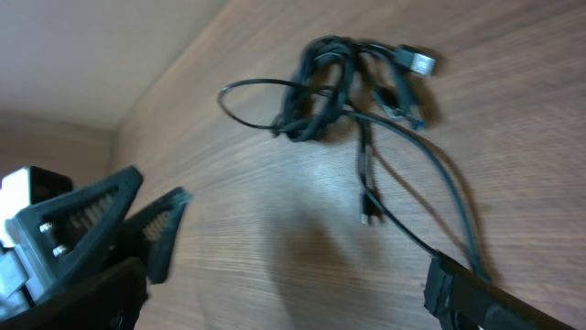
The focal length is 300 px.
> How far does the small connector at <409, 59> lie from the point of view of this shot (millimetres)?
Roughly 204 mm.
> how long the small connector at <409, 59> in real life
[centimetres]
Roughly 2.8 cm.
